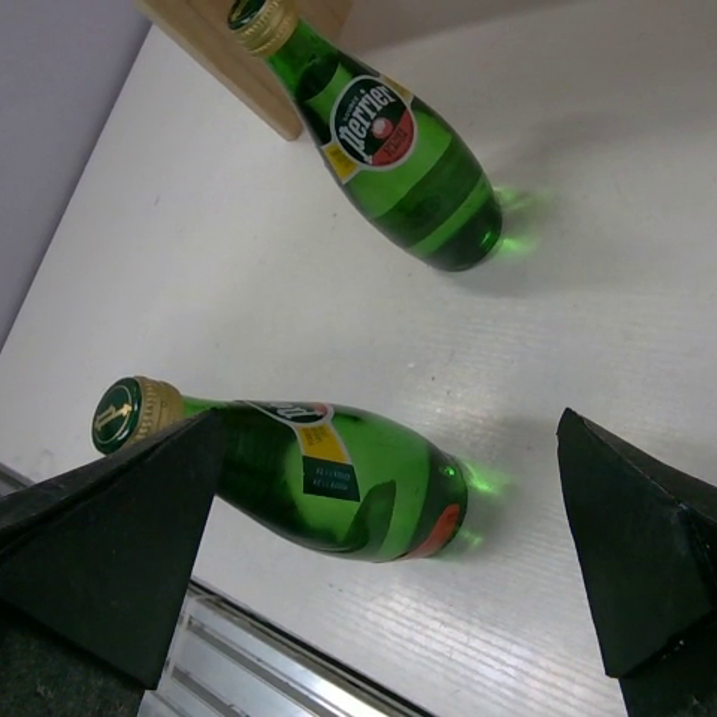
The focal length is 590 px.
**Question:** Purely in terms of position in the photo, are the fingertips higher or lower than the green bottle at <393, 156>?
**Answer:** Lower

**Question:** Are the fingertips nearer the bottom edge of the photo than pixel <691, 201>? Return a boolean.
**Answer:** True

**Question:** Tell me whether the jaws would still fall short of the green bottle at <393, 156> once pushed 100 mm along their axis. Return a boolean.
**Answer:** True

